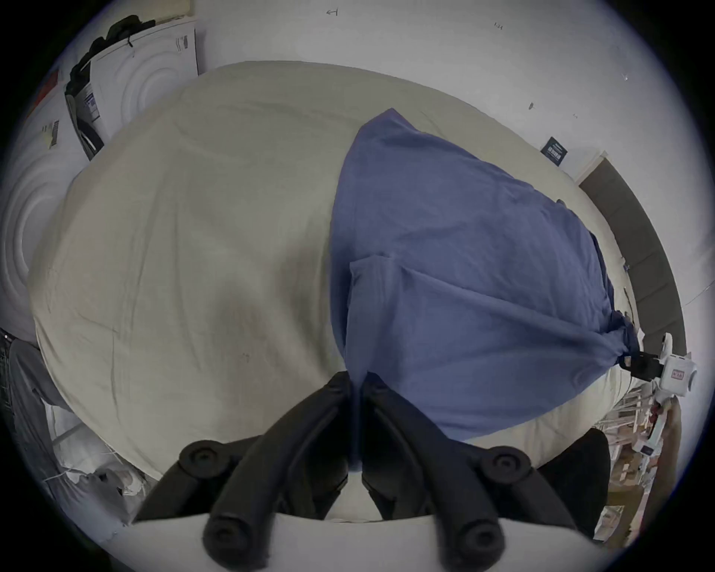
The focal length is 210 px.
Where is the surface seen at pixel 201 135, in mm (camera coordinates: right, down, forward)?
(-227, -220, 197)

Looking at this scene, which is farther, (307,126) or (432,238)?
(307,126)

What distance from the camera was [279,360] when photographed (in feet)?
0.422

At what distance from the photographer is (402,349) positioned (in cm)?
13.9

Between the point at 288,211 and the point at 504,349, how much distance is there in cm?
23.1

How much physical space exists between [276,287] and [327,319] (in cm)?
4.4

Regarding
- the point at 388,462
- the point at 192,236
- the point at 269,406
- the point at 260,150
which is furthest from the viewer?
the point at 260,150

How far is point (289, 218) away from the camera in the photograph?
0.556 ft

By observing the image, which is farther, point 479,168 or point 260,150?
point 479,168

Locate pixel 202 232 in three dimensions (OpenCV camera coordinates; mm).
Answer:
(-135, -48, 148)

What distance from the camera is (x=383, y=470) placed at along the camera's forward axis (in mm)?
66

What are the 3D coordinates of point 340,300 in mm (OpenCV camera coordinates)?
(-13, 10, 150)

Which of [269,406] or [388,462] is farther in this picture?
[269,406]

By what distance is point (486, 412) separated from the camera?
134mm

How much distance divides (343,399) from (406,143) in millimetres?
285

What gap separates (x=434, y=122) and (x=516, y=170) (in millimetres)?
225

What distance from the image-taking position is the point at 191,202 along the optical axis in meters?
0.156

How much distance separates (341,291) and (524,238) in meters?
0.245

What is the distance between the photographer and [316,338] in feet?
0.458

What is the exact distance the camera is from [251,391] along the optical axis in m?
0.117

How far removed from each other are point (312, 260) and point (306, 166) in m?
0.117

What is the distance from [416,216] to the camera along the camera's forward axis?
0.615ft

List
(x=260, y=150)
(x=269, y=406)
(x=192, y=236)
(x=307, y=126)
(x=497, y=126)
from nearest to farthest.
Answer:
(x=269, y=406), (x=192, y=236), (x=260, y=150), (x=307, y=126), (x=497, y=126)
